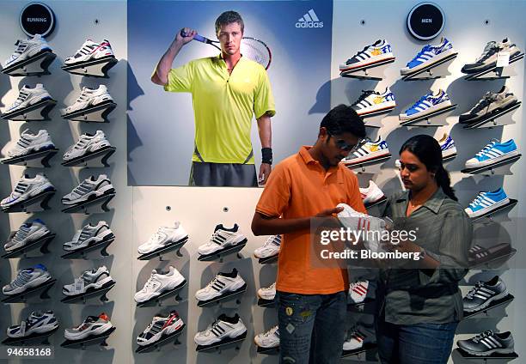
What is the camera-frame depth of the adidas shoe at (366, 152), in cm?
320.7
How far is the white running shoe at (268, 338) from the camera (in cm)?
327.3
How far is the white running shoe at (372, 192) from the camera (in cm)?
317.0
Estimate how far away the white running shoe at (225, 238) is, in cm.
326.8
